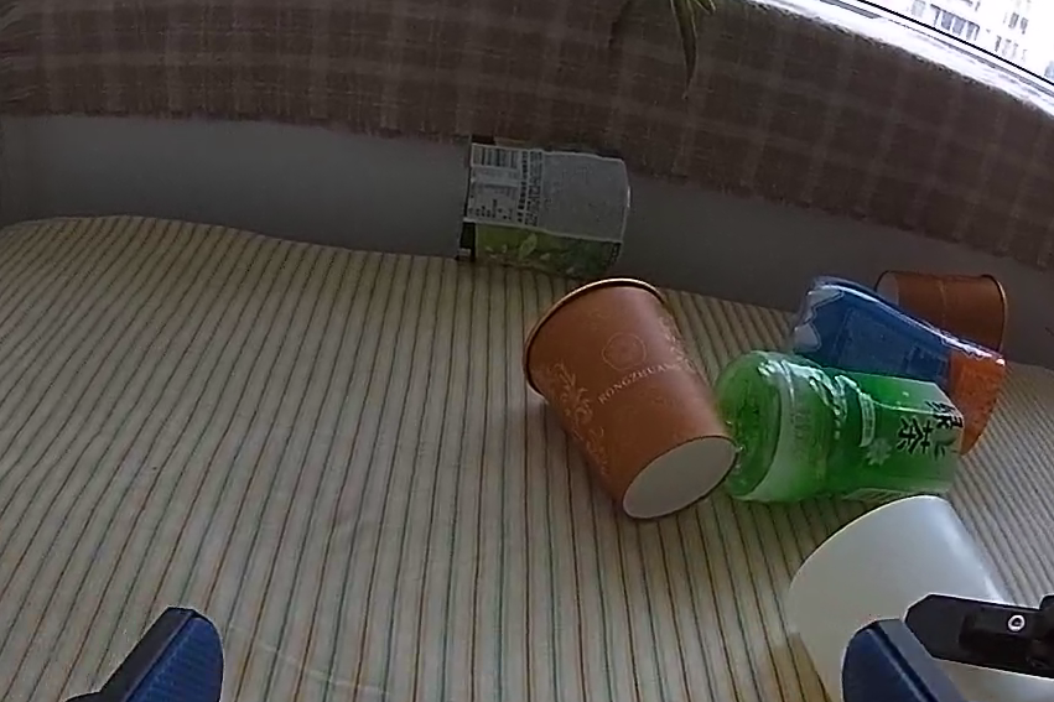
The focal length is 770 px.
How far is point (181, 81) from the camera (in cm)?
40.2
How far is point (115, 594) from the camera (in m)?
0.24
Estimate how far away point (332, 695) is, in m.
0.23
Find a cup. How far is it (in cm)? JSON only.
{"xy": [608, 358], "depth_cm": 30.5}
